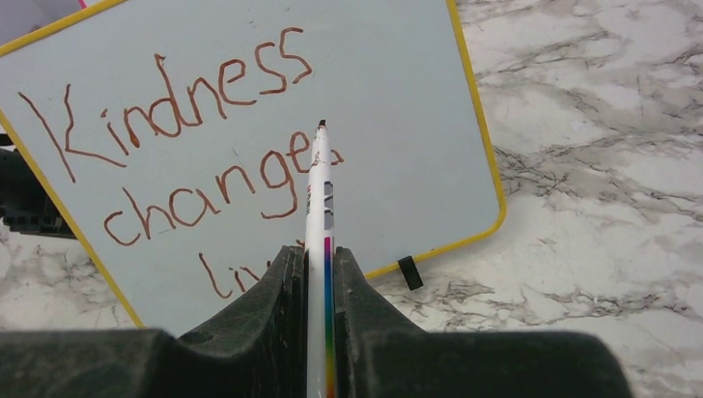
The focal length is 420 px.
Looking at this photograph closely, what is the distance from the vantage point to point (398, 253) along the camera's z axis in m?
0.368

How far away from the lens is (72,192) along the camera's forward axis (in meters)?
0.329

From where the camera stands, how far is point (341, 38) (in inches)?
11.97

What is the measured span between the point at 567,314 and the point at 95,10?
0.426m

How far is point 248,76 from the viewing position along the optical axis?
1.011ft

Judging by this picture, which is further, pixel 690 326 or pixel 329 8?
pixel 690 326

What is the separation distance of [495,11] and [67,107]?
49.1 cm

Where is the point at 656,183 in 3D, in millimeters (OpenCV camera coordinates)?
(273, -14, 383)

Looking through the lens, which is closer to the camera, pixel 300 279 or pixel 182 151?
pixel 300 279

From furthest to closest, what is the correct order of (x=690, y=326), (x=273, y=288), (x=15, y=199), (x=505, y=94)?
(x=505, y=94) → (x=15, y=199) → (x=690, y=326) → (x=273, y=288)

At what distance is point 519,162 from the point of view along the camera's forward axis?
42.5 centimetres

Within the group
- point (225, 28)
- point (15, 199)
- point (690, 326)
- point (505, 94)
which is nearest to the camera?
point (225, 28)

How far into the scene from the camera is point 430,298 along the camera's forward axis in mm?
378

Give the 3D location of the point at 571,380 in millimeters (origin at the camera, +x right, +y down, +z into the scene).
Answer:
(16, 14, 31)

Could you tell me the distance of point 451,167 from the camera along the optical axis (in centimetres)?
34.5

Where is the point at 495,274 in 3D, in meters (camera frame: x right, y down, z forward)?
(0.128, 0.067, 0.375)

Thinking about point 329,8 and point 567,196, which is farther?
point 567,196

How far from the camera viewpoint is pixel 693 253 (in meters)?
0.347

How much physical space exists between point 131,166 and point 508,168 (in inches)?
13.60

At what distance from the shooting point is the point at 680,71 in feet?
1.422

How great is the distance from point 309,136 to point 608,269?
272 millimetres

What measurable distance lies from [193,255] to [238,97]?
0.142 metres

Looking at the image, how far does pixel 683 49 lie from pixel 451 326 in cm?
37.9
